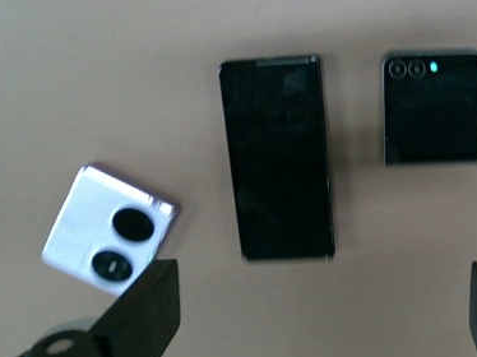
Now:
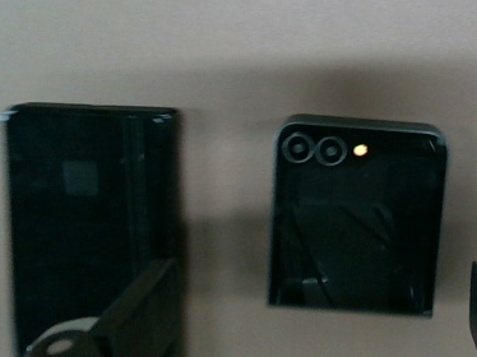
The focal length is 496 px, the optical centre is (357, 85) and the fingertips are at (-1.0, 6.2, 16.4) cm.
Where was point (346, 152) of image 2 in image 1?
[425, 69]
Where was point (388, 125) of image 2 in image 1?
[448, 51]
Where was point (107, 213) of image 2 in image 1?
[285, 121]
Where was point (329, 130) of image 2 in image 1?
[414, 57]
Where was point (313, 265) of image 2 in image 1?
[413, 136]
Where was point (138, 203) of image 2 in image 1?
[302, 113]
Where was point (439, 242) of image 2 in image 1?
out of view
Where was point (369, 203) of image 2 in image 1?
[442, 98]
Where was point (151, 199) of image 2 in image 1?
[310, 110]
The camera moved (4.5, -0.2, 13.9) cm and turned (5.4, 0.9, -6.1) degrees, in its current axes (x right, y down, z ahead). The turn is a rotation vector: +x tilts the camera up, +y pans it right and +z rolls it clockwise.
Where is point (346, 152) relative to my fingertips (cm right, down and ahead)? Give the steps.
In image 1: (425, 69)
Lens distortion: small
Corrected for the turn = (425, 69) rotated by (-5.4, -0.9, 6.1) degrees = (416, 123)
Disparity in x = 416 − 346 = 70 px
Pixels from centre = 416 − 357 = 59 px
Depth = (focal length × move right − pixels from centre × move ahead) ÷ disparity = (496 × 4.5 − 59 × 13.9) ÷ 70 = (2232 − 820.1) ÷ 70 = 1411.9 ÷ 70 = 20.2 cm
Right of the camera = (x − centre x) × depth ÷ focal length = (346 − 357) × 20.2 ÷ 496 = -0.4 cm
Down from the camera = (y − centre y) × depth ÷ focal length = (152 − 85) × 20.2 ÷ 496 = 2.7 cm
Offset = (right, down, depth) − fingertips = (-0.4, 2.7, 20.2) − (-1.0, 6.2, 16.4) = (0.6, -3.5, 3.8) cm
Between the fingers? no
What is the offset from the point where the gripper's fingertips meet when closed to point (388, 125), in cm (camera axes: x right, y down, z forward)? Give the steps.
In image 1: (448, 51)
Lens distortion: small
Corrected for the turn = (448, 51) rotated by (-5.4, -0.9, 6.1) degrees = (440, 107)
Disparity in x = 440 − 388 = 52 px
Pixels from centre = 440 − 357 = 83 px
Depth = (focal length × move right − pixels from centre × move ahead) ÷ disparity = (496 × 4.5 − 83 × 13.9) ÷ 52 = (2232 − 1153.7) ÷ 52 = 1078.3 ÷ 52 = 20.7 cm
Right of the camera = (x − centre x) × depth ÷ focal length = (388 − 357) × 20.7 ÷ 496 = 1.3 cm
Down from the camera = (y − centre y) × depth ÷ focal length = (125 − 85) × 20.7 ÷ 496 = 1.7 cm
Offset = (right, down, depth) − fingertips = (1.3, 1.7, 20.7) − (-1.0, 6.2, 16.4) = (2.3, -4.5, 4.3) cm
Between the fingers? no
